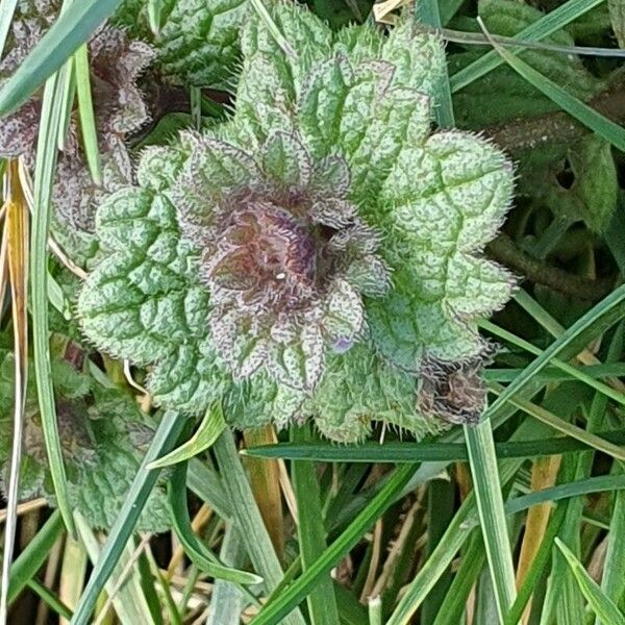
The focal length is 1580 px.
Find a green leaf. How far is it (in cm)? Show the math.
Pixel: (42, 278)
Edges: (67, 11), (71, 532)
Apparent size = sqrt((71 - 67)^2 + (532 - 11)^2) = 521 px
True size ≈ 5.7 cm
Distance = focal length * true size / apparent size = 1580 * 5.7 / 521 = 17.3 cm
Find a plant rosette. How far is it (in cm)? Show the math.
Pixel: (311, 242)
Edges: (161, 404), (443, 51)
Apparent size = sqrt((443 - 161)^2 + (404 - 51)^2) = 452 px
True size ≈ 4.9 cm
Distance = focal length * true size / apparent size = 1580 * 4.9 / 452 = 17.1 cm
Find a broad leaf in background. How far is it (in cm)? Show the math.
Pixel: (586, 185)
Edges: (579, 220), (598, 136)
Apparent size = sqrt((598 - 579)^2 + (220 - 136)^2) = 86 px
True size ≈ 1.1 cm
Distance = focal length * true size / apparent size = 1580 * 1.1 / 86 = 20.2 cm
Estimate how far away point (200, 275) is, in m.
0.171
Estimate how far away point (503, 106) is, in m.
0.209
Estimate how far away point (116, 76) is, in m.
0.183
